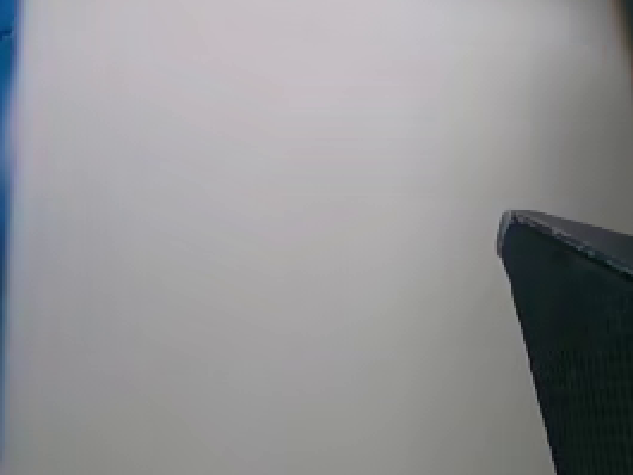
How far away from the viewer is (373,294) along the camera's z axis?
0.887ft

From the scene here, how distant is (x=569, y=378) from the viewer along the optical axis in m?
0.094

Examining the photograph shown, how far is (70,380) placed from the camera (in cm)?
22.8

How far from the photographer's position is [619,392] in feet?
0.278

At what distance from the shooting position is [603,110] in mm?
365
